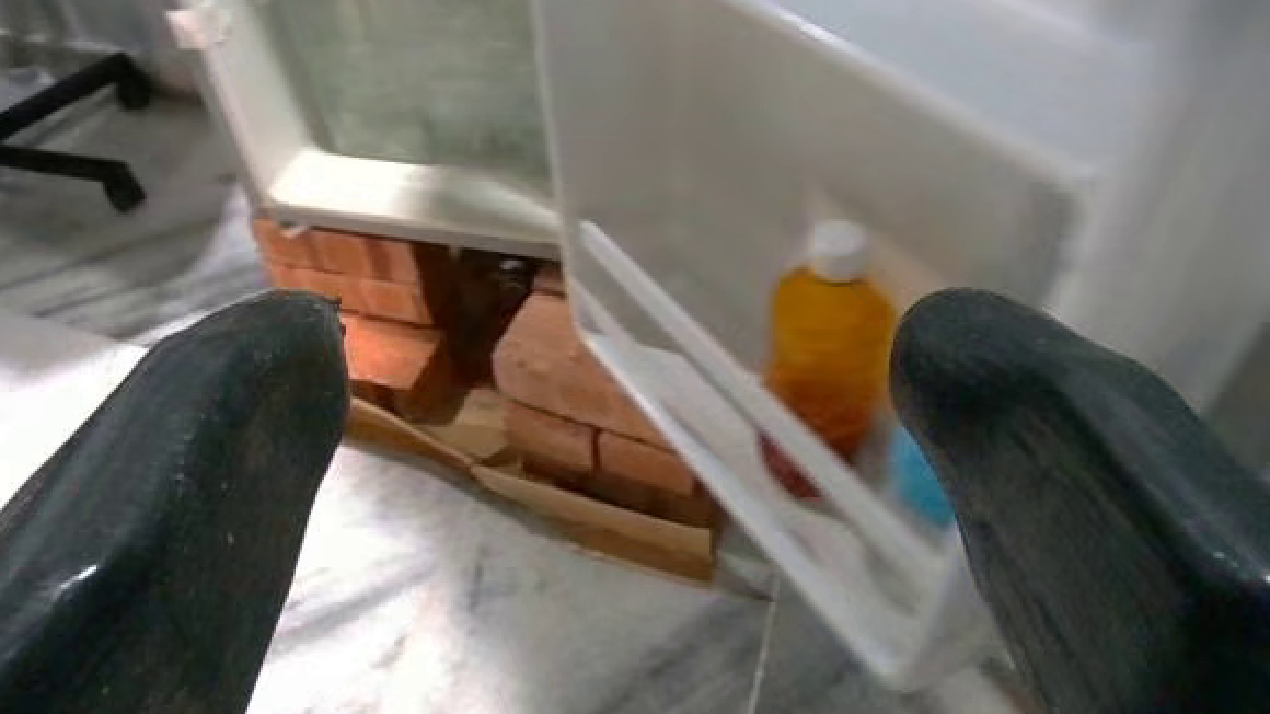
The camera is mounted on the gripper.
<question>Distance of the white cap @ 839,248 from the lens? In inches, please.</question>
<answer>18.3 inches.</answer>
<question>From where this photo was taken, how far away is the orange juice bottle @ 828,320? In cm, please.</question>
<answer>48.0 centimetres.</answer>
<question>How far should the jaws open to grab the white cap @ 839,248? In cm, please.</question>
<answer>3.2 centimetres.</answer>
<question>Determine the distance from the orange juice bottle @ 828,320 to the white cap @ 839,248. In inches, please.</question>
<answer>1.6 inches.</answer>
